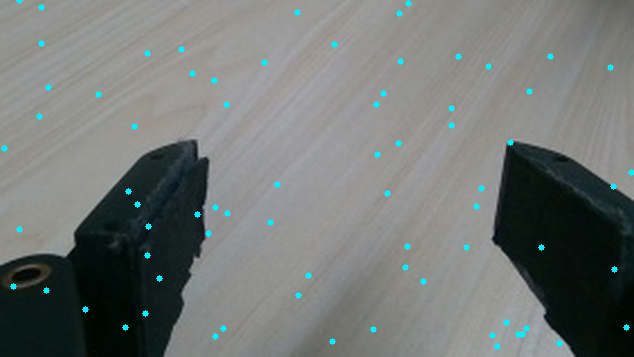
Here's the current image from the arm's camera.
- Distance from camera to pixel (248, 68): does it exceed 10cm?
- Yes
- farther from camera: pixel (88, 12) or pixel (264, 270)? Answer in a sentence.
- Pixel (88, 12) is the more distant one.
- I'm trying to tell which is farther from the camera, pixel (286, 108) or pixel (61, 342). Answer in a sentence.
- Pixel (286, 108) is further.
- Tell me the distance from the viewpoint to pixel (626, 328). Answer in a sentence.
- The depth is 7.3cm.
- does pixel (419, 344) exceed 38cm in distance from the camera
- No
